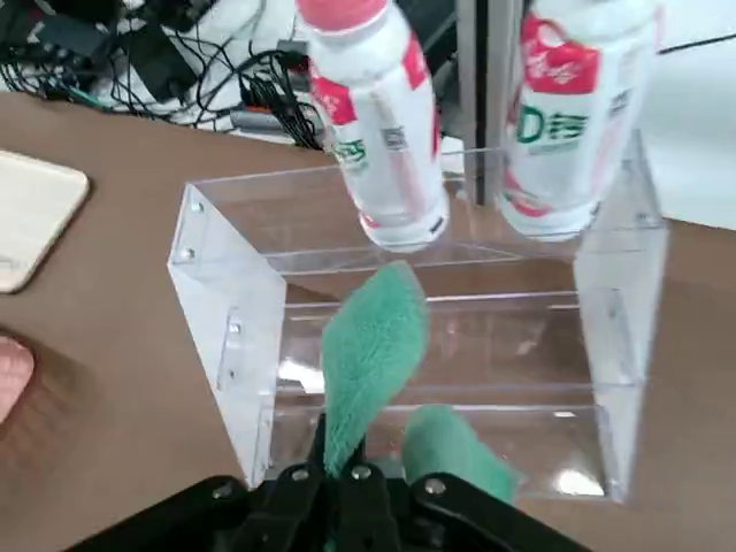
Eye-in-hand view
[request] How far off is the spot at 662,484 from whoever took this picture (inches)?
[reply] 15.6 inches
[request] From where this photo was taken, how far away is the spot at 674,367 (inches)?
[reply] 17.0 inches
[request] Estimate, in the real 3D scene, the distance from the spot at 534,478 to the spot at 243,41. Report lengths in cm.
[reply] 80.3 centimeters
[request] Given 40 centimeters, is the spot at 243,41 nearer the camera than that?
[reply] Nope
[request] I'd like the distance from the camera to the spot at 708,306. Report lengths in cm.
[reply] 44.7 centimeters
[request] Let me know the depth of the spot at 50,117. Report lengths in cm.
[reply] 80.7 centimeters
